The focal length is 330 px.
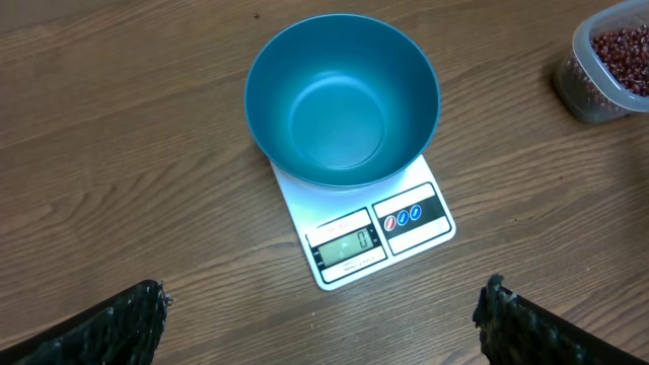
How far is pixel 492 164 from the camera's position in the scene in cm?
37.1

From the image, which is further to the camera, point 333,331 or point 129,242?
point 129,242

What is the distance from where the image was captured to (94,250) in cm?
34.3

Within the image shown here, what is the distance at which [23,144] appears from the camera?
377 millimetres

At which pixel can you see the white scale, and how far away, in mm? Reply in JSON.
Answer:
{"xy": [407, 219], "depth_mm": 334}

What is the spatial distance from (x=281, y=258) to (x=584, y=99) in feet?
1.211

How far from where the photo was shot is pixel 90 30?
1.390 ft

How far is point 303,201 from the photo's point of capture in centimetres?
33.5

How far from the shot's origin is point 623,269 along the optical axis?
33.9 cm

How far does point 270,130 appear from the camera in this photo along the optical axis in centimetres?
31.5

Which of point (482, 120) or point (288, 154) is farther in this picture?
point (482, 120)

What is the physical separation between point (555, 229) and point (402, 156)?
0.193 meters

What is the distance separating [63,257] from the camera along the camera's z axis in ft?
1.117

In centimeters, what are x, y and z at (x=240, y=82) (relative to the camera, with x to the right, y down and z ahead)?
(-10.3, -12.3, 40.1)

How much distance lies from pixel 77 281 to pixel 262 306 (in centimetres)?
19.2

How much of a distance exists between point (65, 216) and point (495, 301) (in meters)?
0.421

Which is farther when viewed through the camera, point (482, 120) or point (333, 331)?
point (482, 120)

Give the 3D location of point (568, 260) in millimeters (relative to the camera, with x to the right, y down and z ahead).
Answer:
(254, 80, 341)
